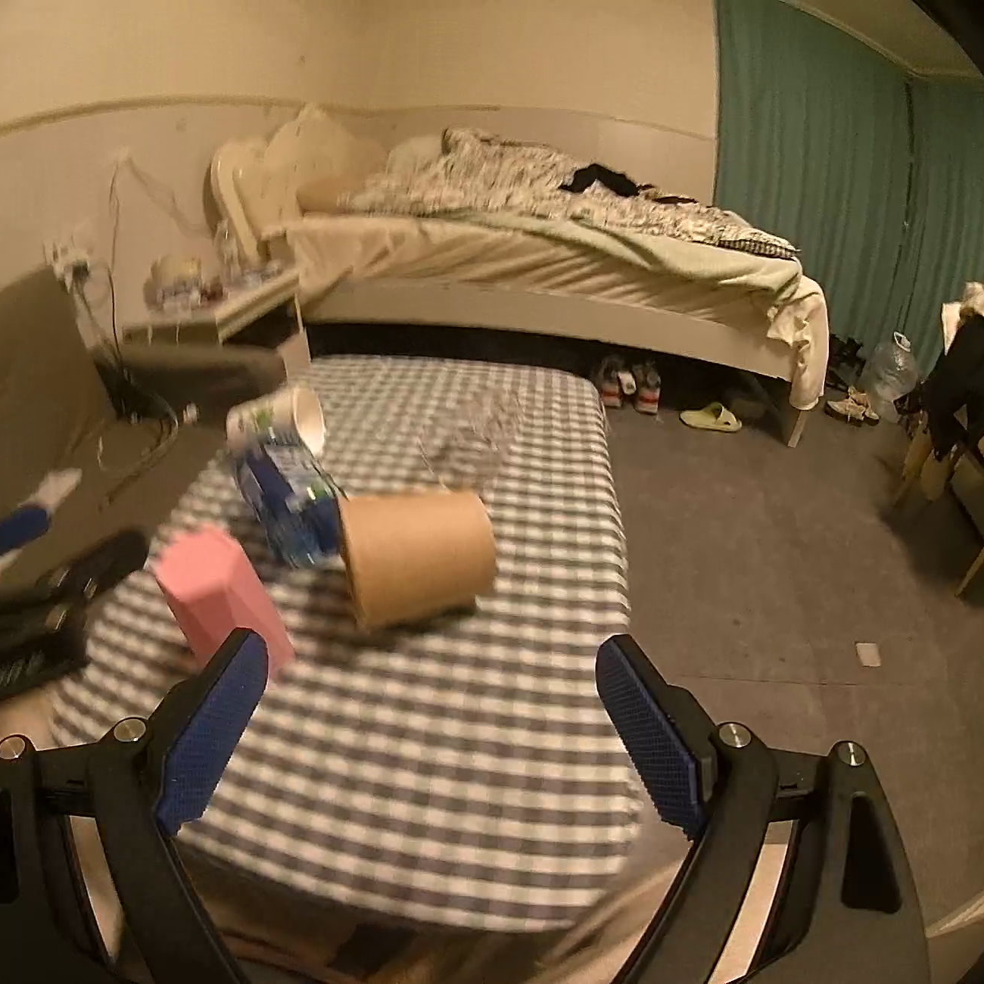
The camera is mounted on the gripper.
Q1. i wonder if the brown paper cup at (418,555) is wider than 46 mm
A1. yes

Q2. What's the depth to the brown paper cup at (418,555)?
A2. 0.268 m

